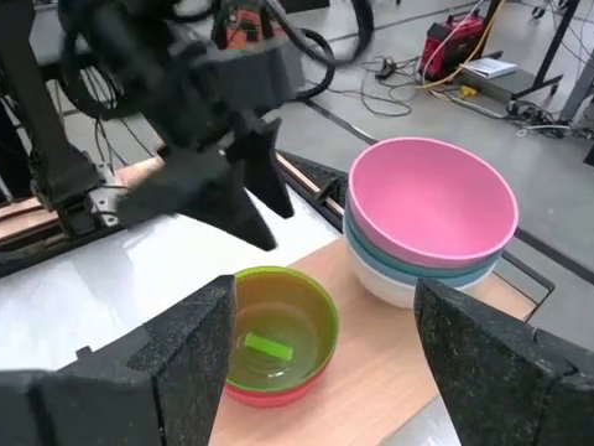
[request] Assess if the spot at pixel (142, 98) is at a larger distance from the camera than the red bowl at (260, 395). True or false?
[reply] False
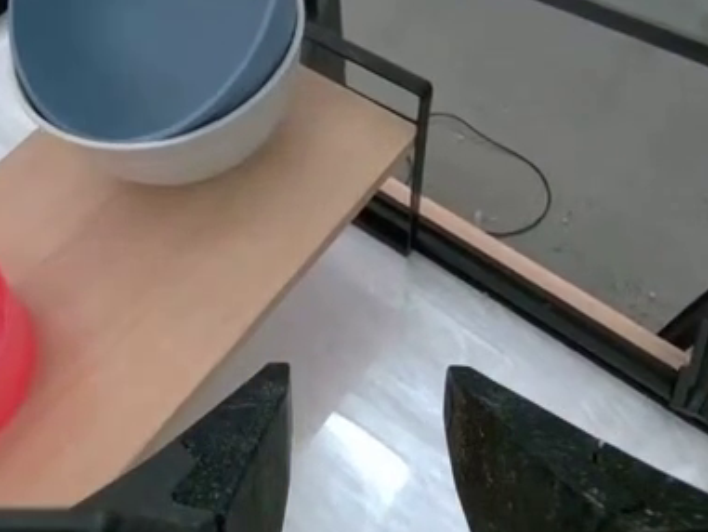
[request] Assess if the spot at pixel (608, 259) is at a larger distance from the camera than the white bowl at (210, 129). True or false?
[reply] True
